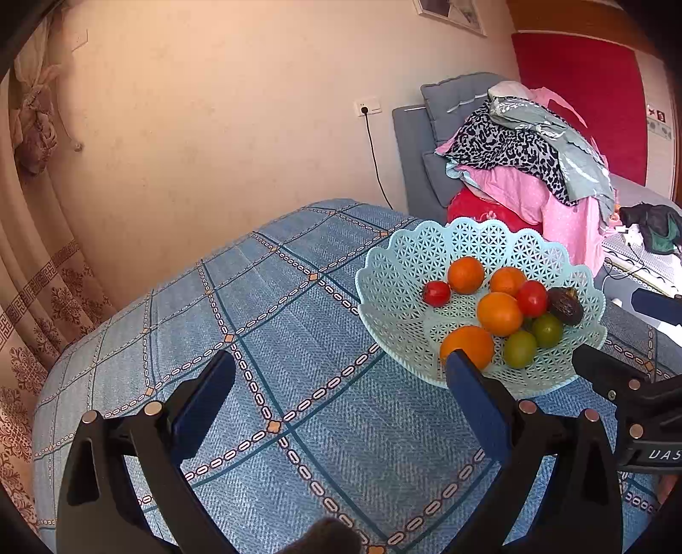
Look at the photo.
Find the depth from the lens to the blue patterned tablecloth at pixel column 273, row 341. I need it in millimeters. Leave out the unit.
263
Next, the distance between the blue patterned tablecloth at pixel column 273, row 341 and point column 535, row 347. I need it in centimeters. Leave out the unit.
24.3
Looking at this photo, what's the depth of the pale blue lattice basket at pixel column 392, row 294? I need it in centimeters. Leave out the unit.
23.5
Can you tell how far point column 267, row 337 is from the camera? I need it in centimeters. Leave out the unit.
27.0
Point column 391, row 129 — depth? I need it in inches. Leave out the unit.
52.3
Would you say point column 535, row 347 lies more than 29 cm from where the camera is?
No.
